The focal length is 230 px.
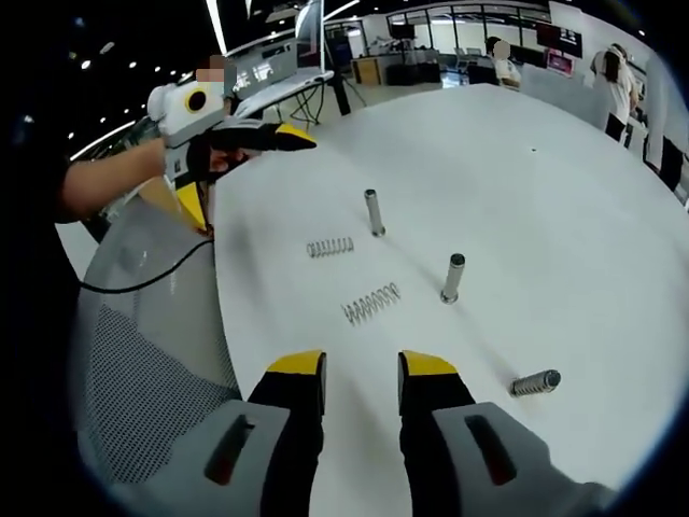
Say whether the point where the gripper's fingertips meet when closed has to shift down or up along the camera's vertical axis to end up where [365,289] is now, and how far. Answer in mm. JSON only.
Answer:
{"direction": "up", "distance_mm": 28}

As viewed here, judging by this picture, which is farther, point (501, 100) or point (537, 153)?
point (501, 100)

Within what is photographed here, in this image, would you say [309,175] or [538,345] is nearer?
[538,345]

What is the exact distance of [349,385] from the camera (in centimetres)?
16.3

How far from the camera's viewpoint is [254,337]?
20.8 centimetres

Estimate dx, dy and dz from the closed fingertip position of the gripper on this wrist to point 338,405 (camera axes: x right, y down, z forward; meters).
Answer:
(-0.017, 0.059, 0.028)

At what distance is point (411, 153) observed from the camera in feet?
1.188

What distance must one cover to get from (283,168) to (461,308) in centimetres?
42.0

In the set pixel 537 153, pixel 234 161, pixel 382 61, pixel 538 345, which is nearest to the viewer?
pixel 538 345

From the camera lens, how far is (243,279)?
26.3 cm

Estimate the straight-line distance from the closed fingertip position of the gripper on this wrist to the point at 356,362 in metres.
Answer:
0.056

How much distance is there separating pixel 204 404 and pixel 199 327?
0.332 ft

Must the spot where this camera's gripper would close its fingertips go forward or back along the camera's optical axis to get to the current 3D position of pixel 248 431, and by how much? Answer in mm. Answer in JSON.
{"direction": "back", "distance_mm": 76}

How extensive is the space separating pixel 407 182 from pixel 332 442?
12.56 inches

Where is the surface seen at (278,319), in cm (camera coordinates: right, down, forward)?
(-7.7, 6.6, 21.7)

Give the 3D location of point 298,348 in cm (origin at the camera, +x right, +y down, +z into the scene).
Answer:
(-5.1, 8.6, 19.3)

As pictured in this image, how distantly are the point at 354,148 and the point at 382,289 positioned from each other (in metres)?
0.322

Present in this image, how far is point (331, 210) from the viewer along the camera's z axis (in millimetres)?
306

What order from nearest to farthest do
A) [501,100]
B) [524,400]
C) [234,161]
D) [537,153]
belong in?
1. [524,400]
2. [234,161]
3. [537,153]
4. [501,100]

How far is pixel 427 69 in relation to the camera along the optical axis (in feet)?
10.670

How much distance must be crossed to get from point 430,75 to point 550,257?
4.947m

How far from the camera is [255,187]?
415 mm

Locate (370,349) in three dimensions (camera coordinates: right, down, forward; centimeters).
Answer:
(1.4, 8.0, 17.9)

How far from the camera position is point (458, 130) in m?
0.395

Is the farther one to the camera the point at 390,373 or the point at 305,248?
the point at 305,248

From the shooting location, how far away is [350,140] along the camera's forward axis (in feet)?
1.483

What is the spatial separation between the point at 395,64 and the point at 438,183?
483.6 cm
